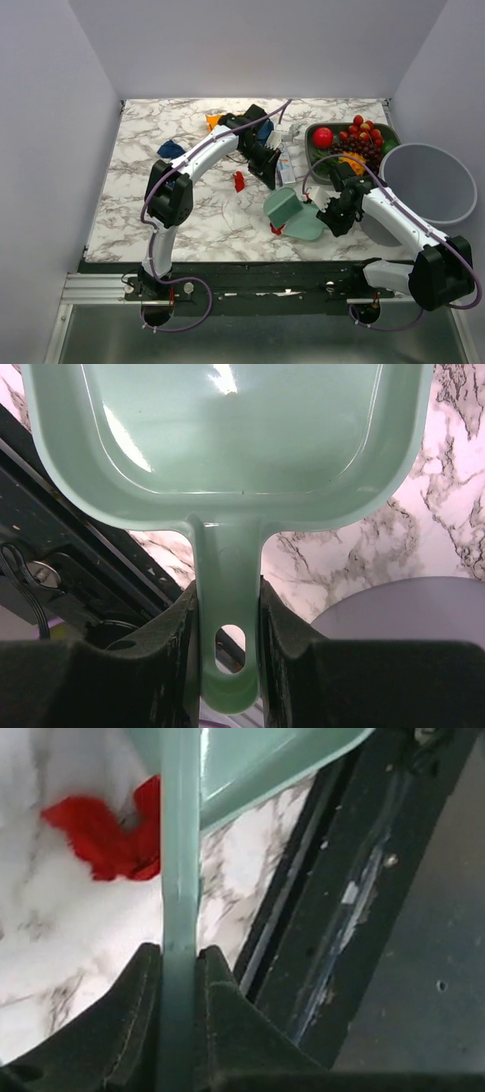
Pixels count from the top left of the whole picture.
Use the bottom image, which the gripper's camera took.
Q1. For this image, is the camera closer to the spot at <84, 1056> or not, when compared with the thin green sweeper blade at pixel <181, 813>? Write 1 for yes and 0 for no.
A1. 1

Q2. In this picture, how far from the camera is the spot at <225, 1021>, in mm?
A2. 95 mm

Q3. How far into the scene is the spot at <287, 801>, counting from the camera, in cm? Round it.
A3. 37 cm

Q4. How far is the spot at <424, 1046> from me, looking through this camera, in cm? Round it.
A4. 62 cm

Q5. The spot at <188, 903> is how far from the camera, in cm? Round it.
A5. 15 cm

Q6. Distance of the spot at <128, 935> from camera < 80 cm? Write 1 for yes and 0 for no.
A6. 1

